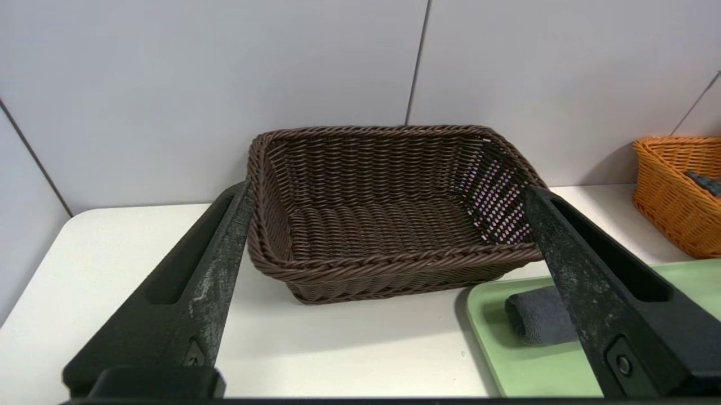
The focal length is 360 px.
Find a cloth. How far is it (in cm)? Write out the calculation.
Position in the image: (538, 315)
Opposite edges: (533, 290), (547, 345)
Size in the image = sqrt((547 - 533)^2 + (345 - 290)^2) = 57 px
Physical size ≈ 4.9 cm
Distance from the camera = focal length * physical size / size in the image = 360 * 4.9 / 57 = 30.9 cm
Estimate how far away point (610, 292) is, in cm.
8.0
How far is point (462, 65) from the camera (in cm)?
39.5
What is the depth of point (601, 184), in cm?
56.4
